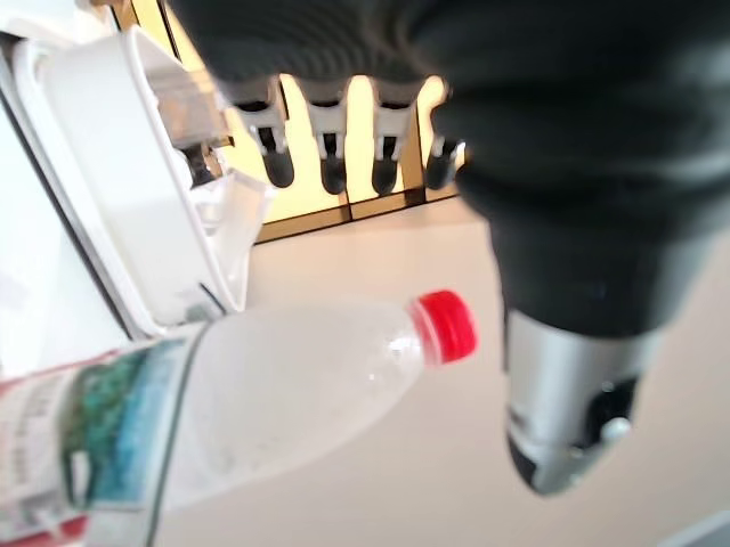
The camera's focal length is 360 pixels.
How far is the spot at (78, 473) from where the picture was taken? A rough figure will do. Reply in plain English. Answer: Its depth is about 9 cm.
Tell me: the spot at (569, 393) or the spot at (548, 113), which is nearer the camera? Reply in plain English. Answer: Pretty sure it's the spot at (548, 113).
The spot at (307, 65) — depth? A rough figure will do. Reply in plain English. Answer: It's about 7 cm away.
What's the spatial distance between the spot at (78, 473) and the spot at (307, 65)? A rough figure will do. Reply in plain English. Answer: Just about 12 cm.
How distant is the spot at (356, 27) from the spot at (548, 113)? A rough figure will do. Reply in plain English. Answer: Best guess: 3 cm.
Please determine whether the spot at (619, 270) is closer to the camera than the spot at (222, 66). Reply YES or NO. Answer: YES
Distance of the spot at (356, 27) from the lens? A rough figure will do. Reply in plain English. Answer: The spot at (356, 27) sits about 6 cm away.
